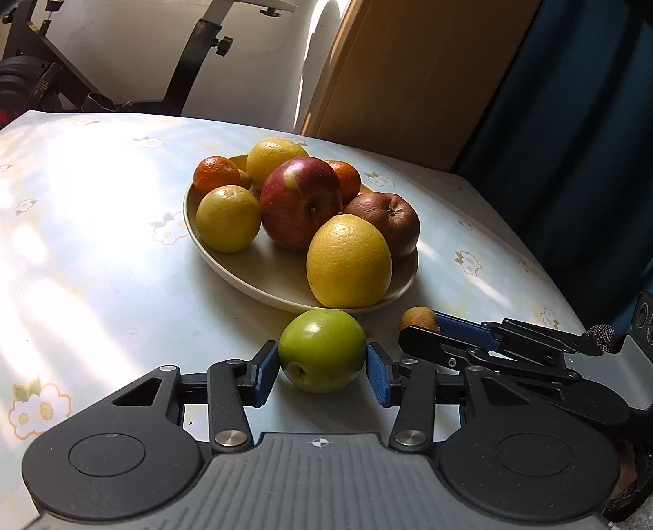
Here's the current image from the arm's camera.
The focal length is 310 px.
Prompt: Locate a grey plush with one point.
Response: Not in view.

